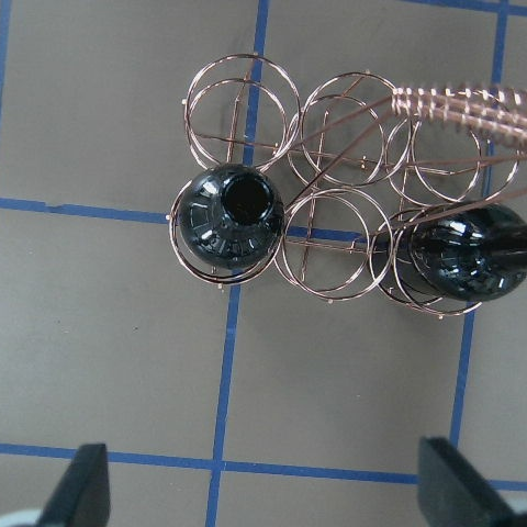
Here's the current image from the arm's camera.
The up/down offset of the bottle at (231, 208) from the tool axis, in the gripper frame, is 7.7 cm up.
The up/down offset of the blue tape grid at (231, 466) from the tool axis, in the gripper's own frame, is 17.5 cm down.
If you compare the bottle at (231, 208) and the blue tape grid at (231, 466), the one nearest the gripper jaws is the bottle.
